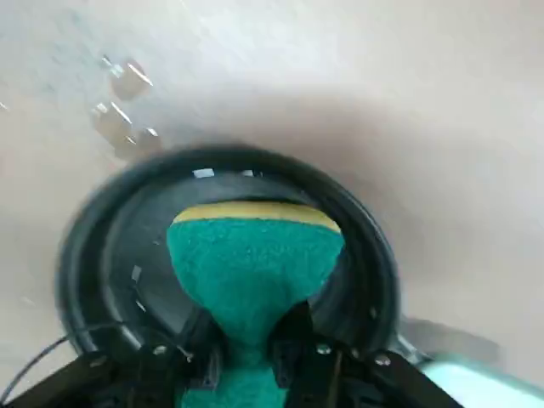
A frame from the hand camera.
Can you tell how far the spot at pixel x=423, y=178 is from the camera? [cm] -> 16.3
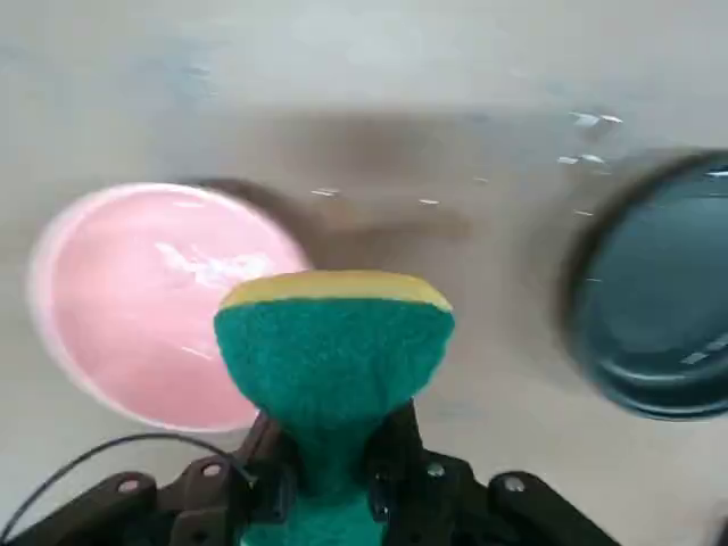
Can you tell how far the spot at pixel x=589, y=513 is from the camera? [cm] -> 34.3
